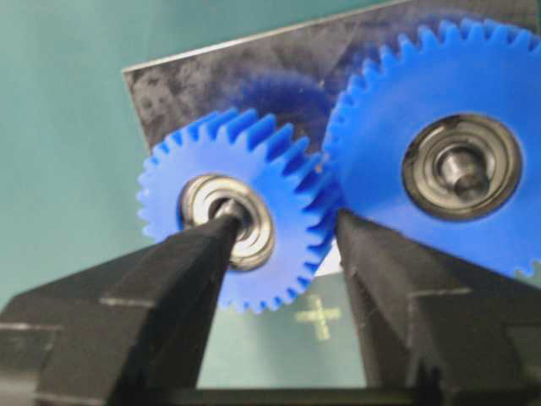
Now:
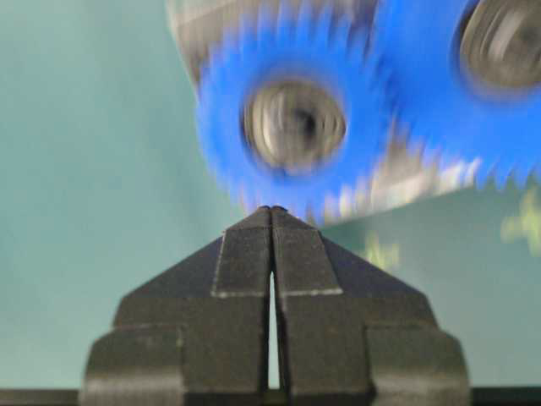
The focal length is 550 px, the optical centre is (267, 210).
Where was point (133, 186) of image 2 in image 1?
[68, 219]
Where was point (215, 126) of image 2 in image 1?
[151, 205]
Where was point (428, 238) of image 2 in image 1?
hidden
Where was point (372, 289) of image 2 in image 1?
on the gripper
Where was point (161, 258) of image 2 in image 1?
hidden
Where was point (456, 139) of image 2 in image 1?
hidden
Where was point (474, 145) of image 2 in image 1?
hidden
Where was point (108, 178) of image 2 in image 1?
[42, 209]
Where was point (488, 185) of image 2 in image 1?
hidden
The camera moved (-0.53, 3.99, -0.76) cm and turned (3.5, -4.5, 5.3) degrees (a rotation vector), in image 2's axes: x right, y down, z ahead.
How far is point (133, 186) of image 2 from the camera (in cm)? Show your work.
Same point in image 1: (68, 219)
Lens distortion: small
Corrected for the turn = (68, 219) rotated by (-3.5, 4.5, -5.3) degrees = (118, 268)
Shift in y = 268 - 186 = 82 px
Pixels from centre = 268 - 210 = 58 px
Depth = (focal length * move down - pixels from centre * move ahead) / shift = (550 * 3.99 - 58 * (-0.76)) / 82 = (2194.5 - (-44.08)) / 82 = 2238.58 / 82 = 27.3 cm
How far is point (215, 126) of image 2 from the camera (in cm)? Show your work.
Same point in image 1: (151, 205)
Lens distortion: small
Corrected for the turn = (151, 205) rotated by (-3.5, 4.5, -5.3) degrees = (197, 247)
Shift in y = 247 - 126 = 121 px
Pixels from centre = 247 - 210 = 37 px
Depth = (focal length * move down - pixels from centre * move ahead) / shift = (550 * 3.99 - 37 * (-0.76)) / 121 = (2194.5 - (-28.12)) / 121 = 2222.62 / 121 = 18.4 cm
